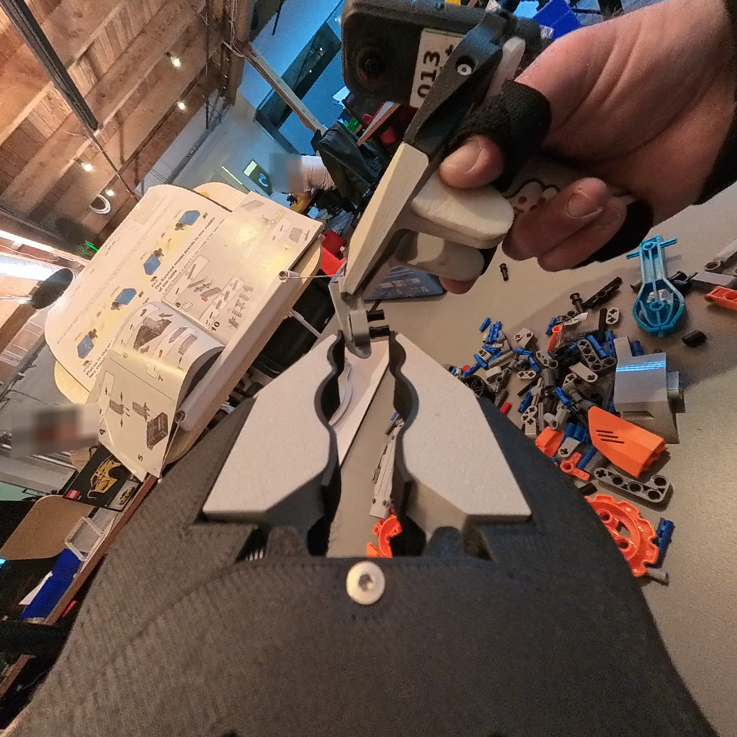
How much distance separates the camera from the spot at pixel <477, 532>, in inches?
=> 2.4 in
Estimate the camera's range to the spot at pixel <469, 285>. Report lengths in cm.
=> 17.3 cm
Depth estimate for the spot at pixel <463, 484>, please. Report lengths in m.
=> 0.069 m
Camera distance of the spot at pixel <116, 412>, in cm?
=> 35.4 cm
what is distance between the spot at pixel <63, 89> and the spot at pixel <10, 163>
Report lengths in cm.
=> 143.2 cm
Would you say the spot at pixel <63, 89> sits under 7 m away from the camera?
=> yes
